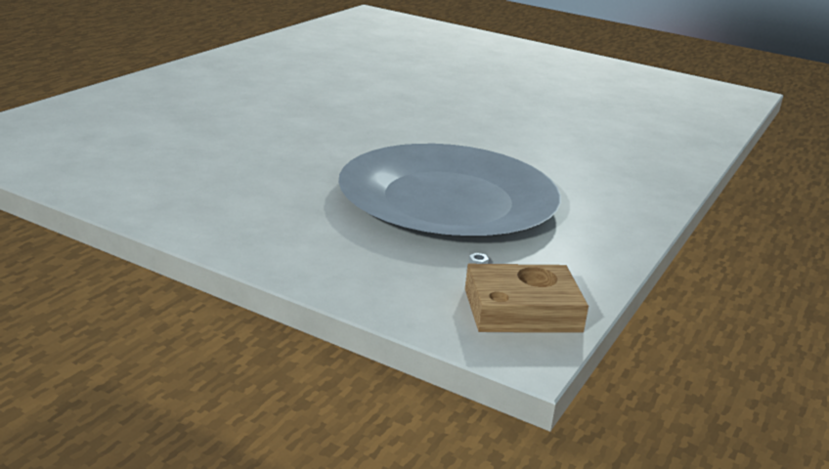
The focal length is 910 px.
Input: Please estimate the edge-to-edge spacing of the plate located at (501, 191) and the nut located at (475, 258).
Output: 1.9 centimeters
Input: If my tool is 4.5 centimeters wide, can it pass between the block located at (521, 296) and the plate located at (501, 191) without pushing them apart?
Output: yes
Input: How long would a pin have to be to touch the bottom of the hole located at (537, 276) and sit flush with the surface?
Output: 1.6 centimeters
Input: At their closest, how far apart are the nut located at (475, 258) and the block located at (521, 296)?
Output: 3.7 centimeters
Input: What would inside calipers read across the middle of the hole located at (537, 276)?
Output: 3.6 centimeters
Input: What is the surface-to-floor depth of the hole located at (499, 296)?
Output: 0.6 centimeters
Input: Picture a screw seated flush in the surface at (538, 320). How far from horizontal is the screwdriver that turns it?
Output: 0 deg
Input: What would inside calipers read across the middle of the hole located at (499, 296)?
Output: 1.7 centimeters
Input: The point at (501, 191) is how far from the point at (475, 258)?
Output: 17.0 centimeters
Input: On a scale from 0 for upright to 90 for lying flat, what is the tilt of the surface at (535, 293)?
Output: 90 deg
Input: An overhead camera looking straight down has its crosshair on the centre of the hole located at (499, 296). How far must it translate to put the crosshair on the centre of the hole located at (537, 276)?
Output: 5.5 centimeters
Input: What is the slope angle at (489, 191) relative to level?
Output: 0 deg
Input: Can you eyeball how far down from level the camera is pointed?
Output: 27 deg
